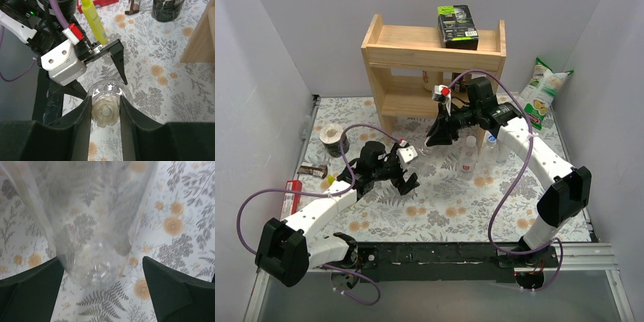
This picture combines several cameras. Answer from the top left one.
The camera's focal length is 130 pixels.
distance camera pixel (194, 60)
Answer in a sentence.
Pixel (194, 60) is at a depth of 0.405 meters.
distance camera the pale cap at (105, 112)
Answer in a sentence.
The pale cap at (105, 112) is at a depth of 0.137 meters.
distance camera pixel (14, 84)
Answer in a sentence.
Pixel (14, 84) is at a depth of 0.571 meters.
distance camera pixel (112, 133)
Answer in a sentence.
Pixel (112, 133) is at a depth of 0.401 meters.
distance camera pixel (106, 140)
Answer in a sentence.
Pixel (106, 140) is at a depth of 0.398 meters.
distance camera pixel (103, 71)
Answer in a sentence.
Pixel (103, 71) is at a depth of 0.482 meters.
